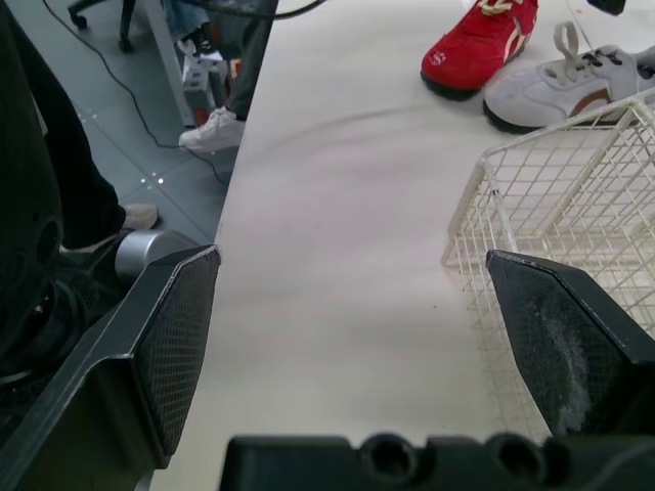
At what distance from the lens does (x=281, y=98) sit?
40.6 centimetres

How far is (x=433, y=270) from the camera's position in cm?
27.9

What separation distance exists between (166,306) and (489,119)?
37.9 cm

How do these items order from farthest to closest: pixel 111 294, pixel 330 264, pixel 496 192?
pixel 111 294
pixel 330 264
pixel 496 192

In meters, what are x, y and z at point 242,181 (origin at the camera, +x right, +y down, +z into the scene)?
(-0.073, -0.054, 0.340)

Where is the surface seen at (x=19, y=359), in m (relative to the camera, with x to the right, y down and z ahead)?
(-0.244, 0.091, 0.314)

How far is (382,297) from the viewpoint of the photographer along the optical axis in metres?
0.269

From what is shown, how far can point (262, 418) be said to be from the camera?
0.227m

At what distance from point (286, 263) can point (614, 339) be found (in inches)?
9.41

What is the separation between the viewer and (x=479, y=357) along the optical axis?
0.794 ft

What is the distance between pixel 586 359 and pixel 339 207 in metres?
0.260

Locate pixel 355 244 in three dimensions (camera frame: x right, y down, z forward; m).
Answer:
(0.020, 0.000, 0.296)

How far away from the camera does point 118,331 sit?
0.062m

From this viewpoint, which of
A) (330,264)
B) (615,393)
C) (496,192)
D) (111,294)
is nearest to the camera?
(615,393)

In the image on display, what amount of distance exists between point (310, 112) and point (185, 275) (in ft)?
1.123

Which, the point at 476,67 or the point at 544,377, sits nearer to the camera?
the point at 544,377

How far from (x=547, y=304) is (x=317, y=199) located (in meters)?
0.256

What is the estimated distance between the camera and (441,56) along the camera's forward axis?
1.269 feet

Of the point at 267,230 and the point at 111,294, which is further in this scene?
the point at 111,294

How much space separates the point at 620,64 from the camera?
12.87 inches

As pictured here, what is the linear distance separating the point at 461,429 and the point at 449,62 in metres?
0.323

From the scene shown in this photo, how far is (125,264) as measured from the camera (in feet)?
1.471

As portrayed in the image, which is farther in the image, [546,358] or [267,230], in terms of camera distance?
[267,230]
